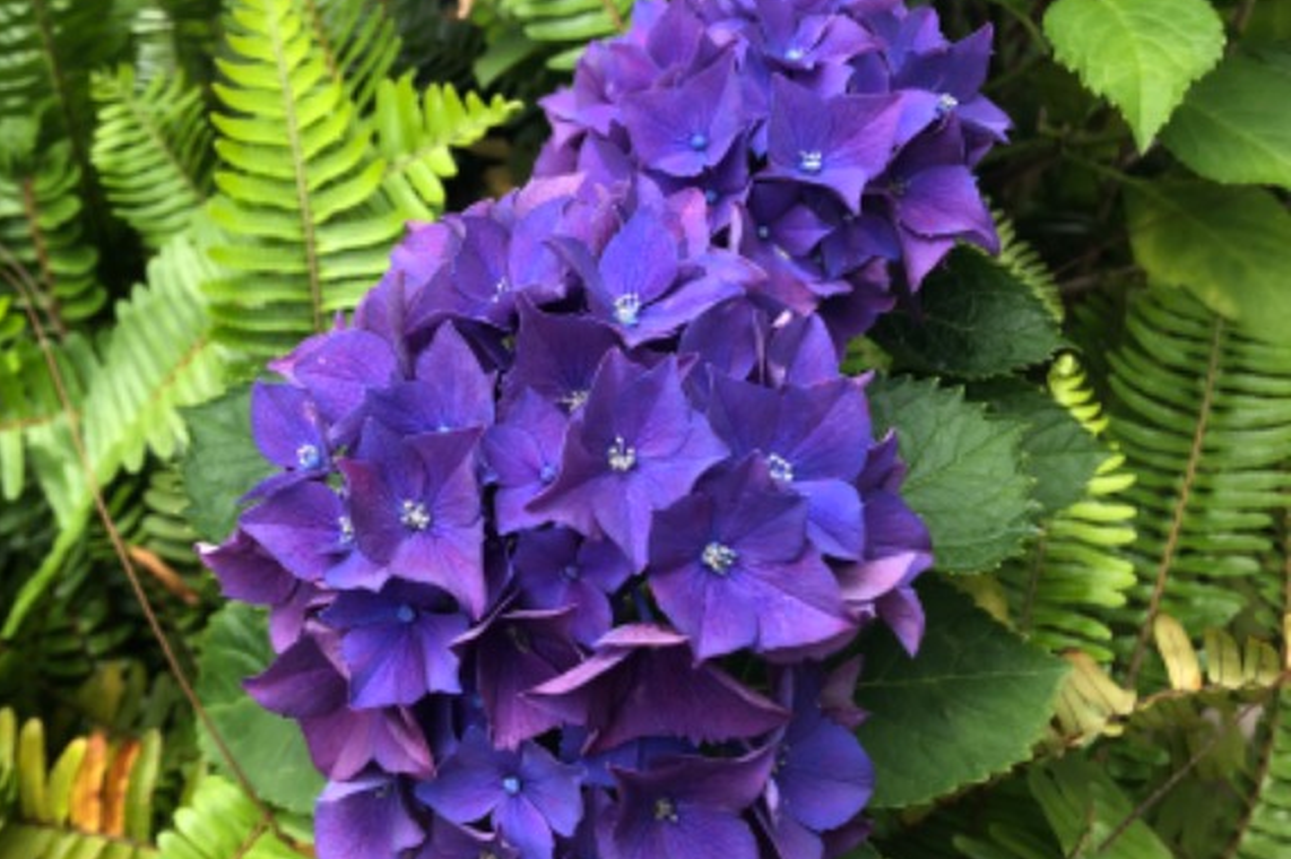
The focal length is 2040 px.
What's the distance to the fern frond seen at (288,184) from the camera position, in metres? Approximately 0.575 metres.
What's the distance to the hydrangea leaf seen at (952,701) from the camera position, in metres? Approximately 0.475 metres.
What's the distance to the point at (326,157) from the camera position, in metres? Approximately 0.577 metres.
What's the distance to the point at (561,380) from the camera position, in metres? Approximately 0.443 metres.
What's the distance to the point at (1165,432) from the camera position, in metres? Approximately 0.585 metres.
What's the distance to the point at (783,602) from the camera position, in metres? Approximately 0.412 metres.
